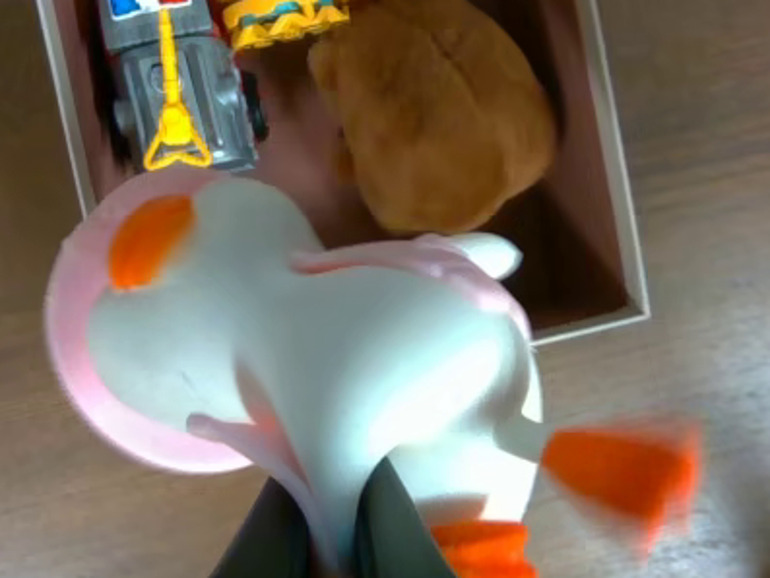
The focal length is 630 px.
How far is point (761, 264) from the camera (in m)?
0.326
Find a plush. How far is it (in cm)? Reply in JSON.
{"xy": [421, 72], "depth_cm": 23.5}
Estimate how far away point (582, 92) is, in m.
0.235
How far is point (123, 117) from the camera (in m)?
0.244
